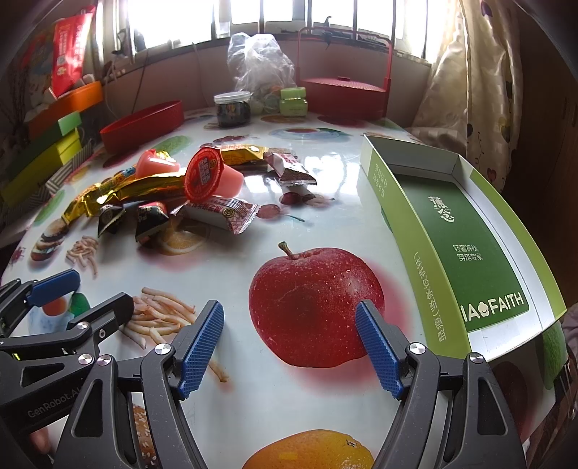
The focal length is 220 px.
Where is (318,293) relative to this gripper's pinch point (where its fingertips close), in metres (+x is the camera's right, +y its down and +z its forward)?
(0.017, -0.007, 0.002)

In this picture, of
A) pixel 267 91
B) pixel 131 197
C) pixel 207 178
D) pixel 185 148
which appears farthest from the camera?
pixel 267 91

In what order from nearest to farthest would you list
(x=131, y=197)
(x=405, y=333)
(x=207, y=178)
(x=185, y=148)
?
(x=405, y=333), (x=207, y=178), (x=131, y=197), (x=185, y=148)

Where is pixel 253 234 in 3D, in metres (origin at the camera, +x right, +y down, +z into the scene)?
(-0.026, -0.008, 0.165)

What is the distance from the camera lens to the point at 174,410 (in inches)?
1.74

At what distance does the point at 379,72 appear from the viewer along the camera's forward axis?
50.0 centimetres

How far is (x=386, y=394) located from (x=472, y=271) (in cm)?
12.2

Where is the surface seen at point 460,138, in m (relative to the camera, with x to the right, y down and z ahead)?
(0.505, -0.314, 0.450)

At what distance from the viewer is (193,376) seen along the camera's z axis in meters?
0.069

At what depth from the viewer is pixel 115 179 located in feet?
0.656

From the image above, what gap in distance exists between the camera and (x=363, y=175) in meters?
0.226

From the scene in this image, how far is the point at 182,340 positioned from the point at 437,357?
4.07 inches

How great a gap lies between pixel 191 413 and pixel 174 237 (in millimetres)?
131

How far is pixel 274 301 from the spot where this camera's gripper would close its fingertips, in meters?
0.010

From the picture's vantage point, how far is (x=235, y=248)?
0.514 feet

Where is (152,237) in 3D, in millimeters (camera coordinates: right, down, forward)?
(-116, -7, 164)

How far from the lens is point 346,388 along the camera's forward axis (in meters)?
0.092

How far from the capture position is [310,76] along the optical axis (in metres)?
0.501

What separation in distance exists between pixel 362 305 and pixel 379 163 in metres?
0.137

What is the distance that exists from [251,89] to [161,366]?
0.504 metres

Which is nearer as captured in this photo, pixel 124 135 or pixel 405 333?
pixel 405 333

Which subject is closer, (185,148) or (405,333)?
(405,333)

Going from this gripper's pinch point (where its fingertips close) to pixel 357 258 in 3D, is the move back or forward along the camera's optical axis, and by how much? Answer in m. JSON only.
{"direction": "forward", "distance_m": 0.020}

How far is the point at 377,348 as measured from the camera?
3.26 inches

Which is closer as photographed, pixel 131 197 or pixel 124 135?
pixel 131 197

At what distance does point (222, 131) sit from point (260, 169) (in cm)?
18.1

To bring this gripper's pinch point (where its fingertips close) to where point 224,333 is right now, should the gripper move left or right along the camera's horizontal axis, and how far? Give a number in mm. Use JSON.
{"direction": "left", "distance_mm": 37}
